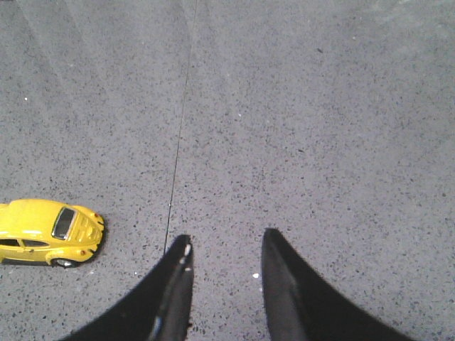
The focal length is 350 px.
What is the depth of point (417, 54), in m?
0.433
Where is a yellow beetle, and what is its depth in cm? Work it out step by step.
Position in the image: (43, 231)
Opposite edges: (48, 264), (53, 201)
Span in pixels = √((53 - 48)² + (264 - 201)²) = 63 px
Actual span ≈ 4.8 cm
Distance = focal length × actual span / span in pixels = 350 × 4.8 / 63 = 26.7 cm
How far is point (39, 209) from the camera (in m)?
0.272
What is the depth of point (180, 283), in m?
0.086
